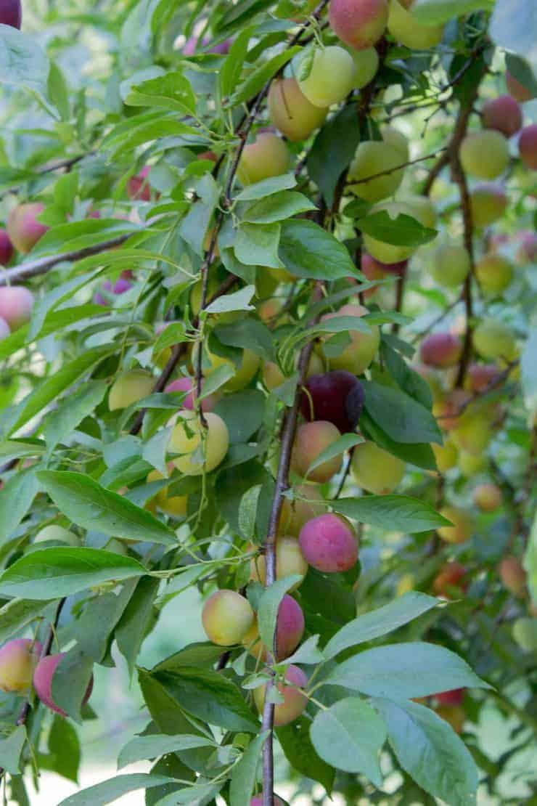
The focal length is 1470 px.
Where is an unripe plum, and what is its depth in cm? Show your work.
Location: (358, 343)
Opposite edges: (354, 305), (357, 374)
Span in pixels = √((357 - 354)² + (374 - 305)²) = 69 px
Physical span ≈ 3.8 cm
Depth = focal length · physical span / span in pixels = 1470 · 3.8 / 69 = 81.0 cm
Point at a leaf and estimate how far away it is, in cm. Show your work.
Location: (404, 672)
Opposite edges: (325, 679), (486, 683)
Span in pixels = √((486 - 325)² + (683 - 679)²) = 161 px
Physical span ≈ 6.6 cm
Depth = focal length · physical span / span in pixels = 1470 · 6.6 / 161 = 60.3 cm
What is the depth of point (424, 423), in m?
0.793
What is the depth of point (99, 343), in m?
0.781
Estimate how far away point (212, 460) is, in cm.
72.7
